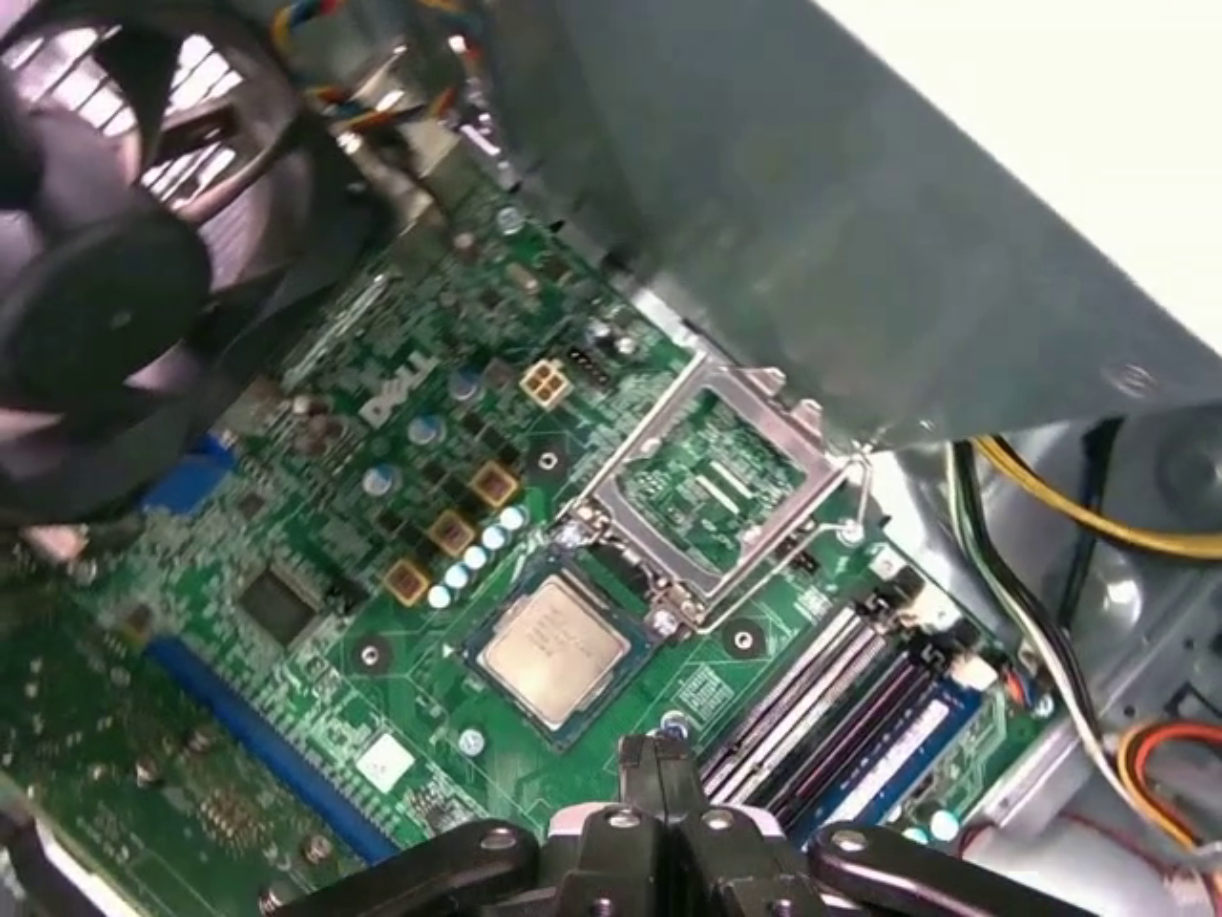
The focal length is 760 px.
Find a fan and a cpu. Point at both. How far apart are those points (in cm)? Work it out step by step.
Fan: pixel (115, 266), depth: about 11.4 cm
Cpu: pixel (554, 648), depth: about 21.0 cm
Difference across the image: about 10.1 cm
Depth difference = 21.0 - 11.4 = 9.6 cm
Total distance = sqrt(difference across the image^2 + depth difference^2) = sqrt(10.1^2 + 9.6^2) = 13.9 cm
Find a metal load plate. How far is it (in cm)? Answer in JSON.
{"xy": [718, 478], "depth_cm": 21.6}
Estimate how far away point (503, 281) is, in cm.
21.9
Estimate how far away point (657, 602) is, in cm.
21.3
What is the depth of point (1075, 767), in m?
0.216
